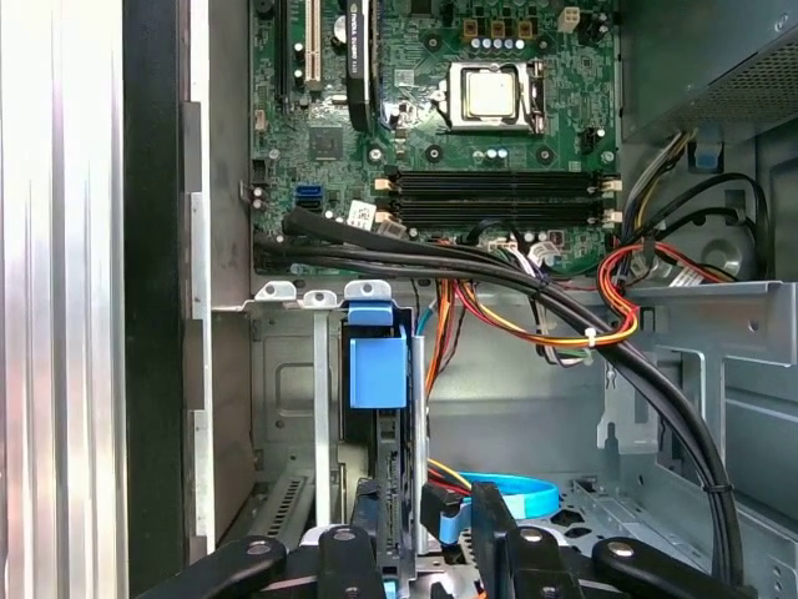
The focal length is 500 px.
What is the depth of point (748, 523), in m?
0.218
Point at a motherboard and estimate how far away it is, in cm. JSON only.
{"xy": [414, 119], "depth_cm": 32.6}
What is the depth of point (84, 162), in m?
0.332
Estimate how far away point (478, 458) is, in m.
0.344
